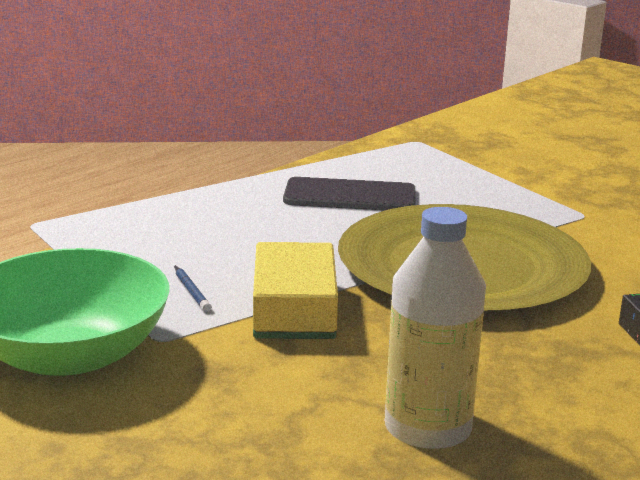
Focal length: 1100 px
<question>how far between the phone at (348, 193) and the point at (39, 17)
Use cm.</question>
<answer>269.7 cm</answer>
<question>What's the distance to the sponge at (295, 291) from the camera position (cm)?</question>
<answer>89.8 cm</answer>
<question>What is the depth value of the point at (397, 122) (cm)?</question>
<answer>388.5 cm</answer>
